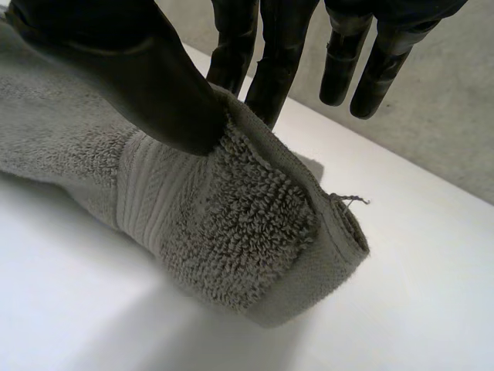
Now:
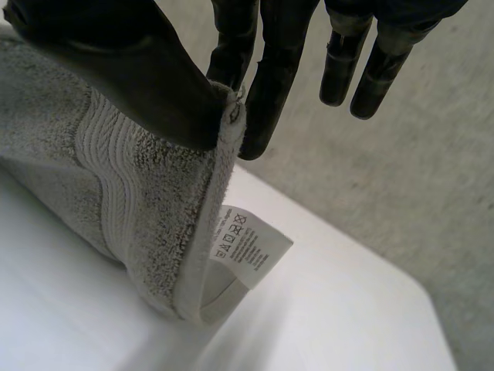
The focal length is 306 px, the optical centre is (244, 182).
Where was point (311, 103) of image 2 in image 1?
[444, 42]
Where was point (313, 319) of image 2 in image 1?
[481, 304]
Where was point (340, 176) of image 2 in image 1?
[482, 131]
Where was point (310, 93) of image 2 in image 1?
[443, 29]
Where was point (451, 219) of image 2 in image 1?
out of view
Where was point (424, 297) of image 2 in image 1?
out of view
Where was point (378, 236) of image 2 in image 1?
out of view
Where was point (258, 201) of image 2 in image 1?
[379, 165]
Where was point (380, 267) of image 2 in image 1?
out of view
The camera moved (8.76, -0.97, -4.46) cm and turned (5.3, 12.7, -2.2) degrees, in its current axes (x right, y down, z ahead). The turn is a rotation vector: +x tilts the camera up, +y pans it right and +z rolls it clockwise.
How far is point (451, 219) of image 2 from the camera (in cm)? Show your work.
Match in image 1: out of view, so can't triangulate
Depth by eye ≈ 61.2 cm
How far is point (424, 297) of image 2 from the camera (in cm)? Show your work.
Match in image 1: out of view, so can't triangulate
Depth by eye ≈ 60.7 cm
